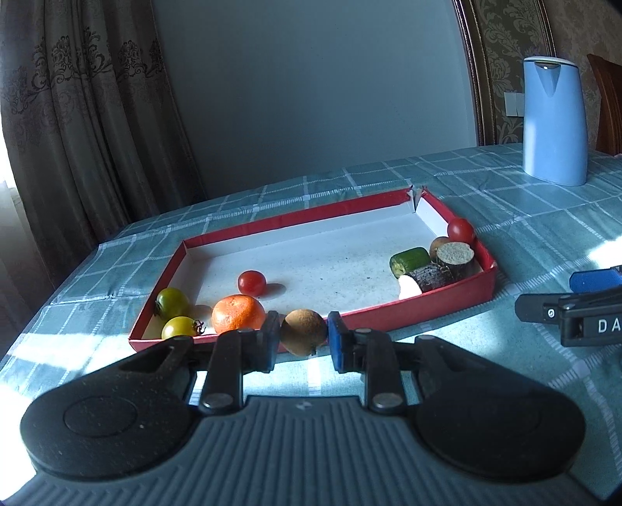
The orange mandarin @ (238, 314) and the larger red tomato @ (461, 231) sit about 20 cm from each other.
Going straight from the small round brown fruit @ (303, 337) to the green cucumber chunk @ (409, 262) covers 14 cm.
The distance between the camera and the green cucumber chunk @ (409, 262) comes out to 23 cm.
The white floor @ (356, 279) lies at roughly 27 cm from the camera.
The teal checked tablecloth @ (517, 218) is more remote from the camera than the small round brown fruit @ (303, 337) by 16 cm.
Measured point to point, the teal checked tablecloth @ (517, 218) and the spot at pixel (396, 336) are 24 cm apart.
